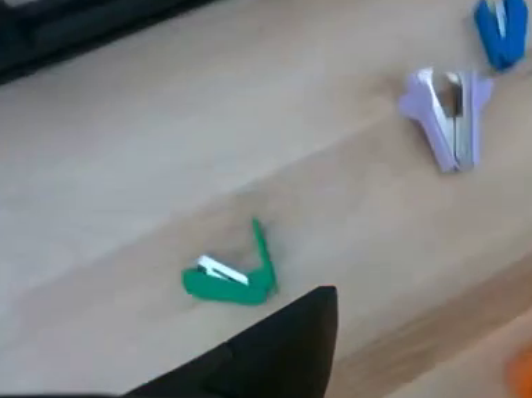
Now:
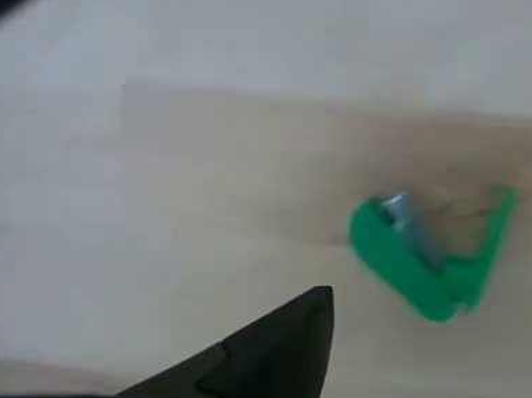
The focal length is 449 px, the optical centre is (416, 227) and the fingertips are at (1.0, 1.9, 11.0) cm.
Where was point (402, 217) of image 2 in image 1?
[209, 266]
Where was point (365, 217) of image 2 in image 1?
[190, 275]
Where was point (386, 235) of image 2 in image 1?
[207, 278]
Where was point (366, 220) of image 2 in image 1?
[192, 276]
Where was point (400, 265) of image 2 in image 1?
[225, 289]
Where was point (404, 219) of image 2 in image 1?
[210, 266]
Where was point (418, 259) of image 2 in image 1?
[233, 281]
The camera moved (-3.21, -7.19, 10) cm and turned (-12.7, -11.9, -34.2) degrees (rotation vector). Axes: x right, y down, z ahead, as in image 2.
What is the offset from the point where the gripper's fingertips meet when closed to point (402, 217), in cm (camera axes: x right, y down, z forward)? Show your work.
Match in image 1: (209, 266)
Lens distortion: small
Corrected for the turn = (209, 266) rotated by (12.7, 11.9, 34.2) degrees = (346, 79)
Shift in y = 79 - 217 = -138 px
Pixels from centre = 79 - 227 = -148 px
Depth = (focal length * move down - pixels from centre * move ahead) / shift = (449 * (-7.19) - (-148) * 10) / (-138) = (-3228.31 - (-1480)) / (-138) = -1748.31 / (-138) = 12.7 cm
Right of the camera = (x - centre x) * depth / focal length = (402 - 416) * 12.7 / 449 = -0.4 cm
Down from the camera = (y - centre y) * depth / focal length = (217 - 227) * 12.7 / 449 = -0.3 cm
From the fingertips = (right, down, depth) - fingertips = (-0.4, -0.3, 12.7) - (1.0, 1.9, 11.0) = (-1.4, -2.2, 1.7) cm
Would the fingertips close on that exact spot? no
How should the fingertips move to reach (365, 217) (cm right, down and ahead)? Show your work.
Match in image 1: (190, 275)
Lens distortion: small
Corrected for the turn = (190, 275) rotated by (12.7, 11.9, 34.2) degrees = (327, 77)
Shift in y = 77 - 217 = -140 px
Pixels from centre = 77 - 227 = -150 px
Depth = (focal length * move down - pixels from centre * move ahead) / shift = (449 * (-7.19) - (-150) * 10) / (-140) = (-3228.31 - (-1500)) / (-140) = -1728.31 / (-140) = 12.3 cm
Right of the camera = (x - centre x) * depth / focal length = (365 - 416) * 12.3 / 449 = -1.4 cm
Down from the camera = (y - centre y) * depth / focal length = (217 - 227) * 12.3 / 449 = -0.3 cm
From the fingertips = (right, down, depth) - fingertips = (-1.4, -0.3, 12.3) - (1.0, 1.9, 11.0) = (-2.4, -2.2, 1.3) cm
Would the fingertips close on that exact spot? no
